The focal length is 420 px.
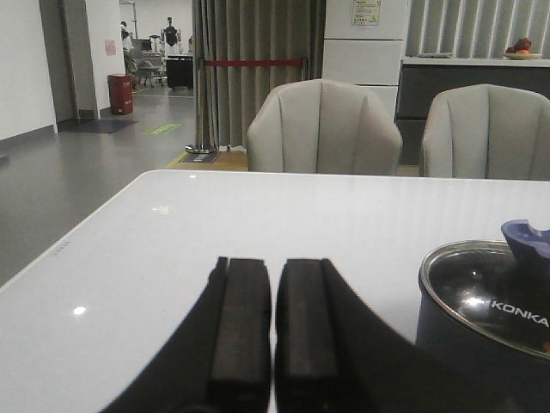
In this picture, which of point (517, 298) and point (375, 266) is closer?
point (517, 298)

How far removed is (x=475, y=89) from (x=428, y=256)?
1.140 meters

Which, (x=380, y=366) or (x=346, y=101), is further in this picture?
(x=346, y=101)

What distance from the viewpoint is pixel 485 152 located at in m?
1.343

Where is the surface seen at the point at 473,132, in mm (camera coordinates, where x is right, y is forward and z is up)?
(618, 1328, 170)

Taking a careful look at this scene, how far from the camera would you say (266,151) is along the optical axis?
1320mm

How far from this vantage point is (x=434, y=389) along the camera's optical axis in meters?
0.069

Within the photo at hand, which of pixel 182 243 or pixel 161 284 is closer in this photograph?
pixel 161 284

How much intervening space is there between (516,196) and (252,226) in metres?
0.519

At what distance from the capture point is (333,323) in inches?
3.57

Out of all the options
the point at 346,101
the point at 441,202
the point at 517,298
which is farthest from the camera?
the point at 346,101

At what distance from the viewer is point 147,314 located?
1.460 feet

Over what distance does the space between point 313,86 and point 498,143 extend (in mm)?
610

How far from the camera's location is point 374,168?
131.8 centimetres

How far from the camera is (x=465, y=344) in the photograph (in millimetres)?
297

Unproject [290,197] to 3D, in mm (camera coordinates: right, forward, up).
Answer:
(27, 789, -19)

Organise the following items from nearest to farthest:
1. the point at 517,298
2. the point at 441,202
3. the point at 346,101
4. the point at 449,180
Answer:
the point at 517,298, the point at 441,202, the point at 449,180, the point at 346,101

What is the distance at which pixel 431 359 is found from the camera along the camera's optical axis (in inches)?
3.15

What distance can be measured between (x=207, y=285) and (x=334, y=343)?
35 millimetres

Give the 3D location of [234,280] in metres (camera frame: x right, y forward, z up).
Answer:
(-0.010, 0.105, -0.023)

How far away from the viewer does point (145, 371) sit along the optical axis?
0.073m

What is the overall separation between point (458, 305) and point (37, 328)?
388mm

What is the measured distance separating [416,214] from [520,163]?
0.788 m
